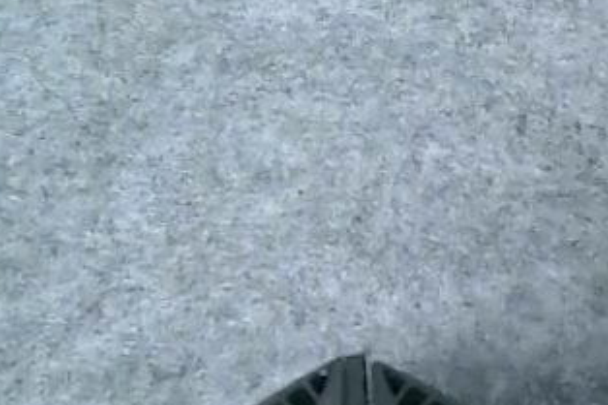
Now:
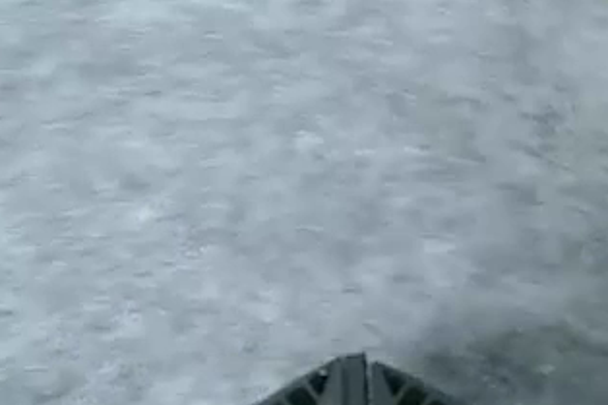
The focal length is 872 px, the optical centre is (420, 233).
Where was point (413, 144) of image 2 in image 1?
[532, 165]
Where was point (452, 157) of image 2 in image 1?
[570, 182]
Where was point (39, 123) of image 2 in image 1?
[169, 108]
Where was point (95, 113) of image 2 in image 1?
[223, 104]
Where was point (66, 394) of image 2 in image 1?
[177, 376]
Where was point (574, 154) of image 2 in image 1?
out of view
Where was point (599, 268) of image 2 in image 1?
out of view
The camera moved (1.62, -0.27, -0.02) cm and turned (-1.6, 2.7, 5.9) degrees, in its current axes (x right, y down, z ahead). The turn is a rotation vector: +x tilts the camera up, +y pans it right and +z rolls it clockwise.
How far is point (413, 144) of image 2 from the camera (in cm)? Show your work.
In image 1: (532, 165)
Lens distortion: small
Without the rotation = (532, 165) rotated by (1.6, -2.7, -5.9) degrees = (482, 132)
Shift in x = 482 - 413 = 69 px
Pixels from centre = 482 - 420 = 62 px
Depth = (focal length * move right - pixels from centre * move ahead) / shift = (872 * 1.62 - 62 * (-0.02)) / 69 = (1412.64 - (-1.24)) / 69 = 1413.88 / 69 = 20.5 cm
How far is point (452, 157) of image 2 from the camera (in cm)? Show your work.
In image 1: (570, 182)
Lens distortion: small
Without the rotation = (570, 182) rotated by (1.6, -2.7, -5.9) degrees = (521, 145)
Shift in x = 521 - 452 = 69 px
Pixels from centre = 521 - 420 = 101 px
Depth = (focal length * move right - pixels from centre * move ahead) / shift = (872 * 1.62 - 101 * (-0.02)) / 69 = (1412.64 - (-2.02)) / 69 = 1414.66 / 69 = 20.5 cm
